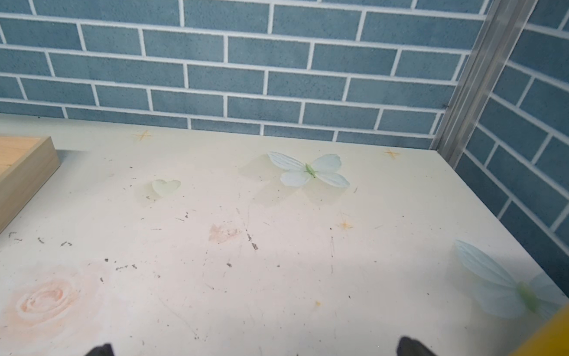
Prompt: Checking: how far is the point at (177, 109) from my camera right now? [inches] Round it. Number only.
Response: 19

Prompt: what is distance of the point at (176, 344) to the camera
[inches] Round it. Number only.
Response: 8

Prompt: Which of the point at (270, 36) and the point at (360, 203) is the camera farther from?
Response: point at (270, 36)

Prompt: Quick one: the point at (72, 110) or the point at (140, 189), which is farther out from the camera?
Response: point at (72, 110)

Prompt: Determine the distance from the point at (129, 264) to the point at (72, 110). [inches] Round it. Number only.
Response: 15

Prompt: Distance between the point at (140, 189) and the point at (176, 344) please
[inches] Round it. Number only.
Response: 7

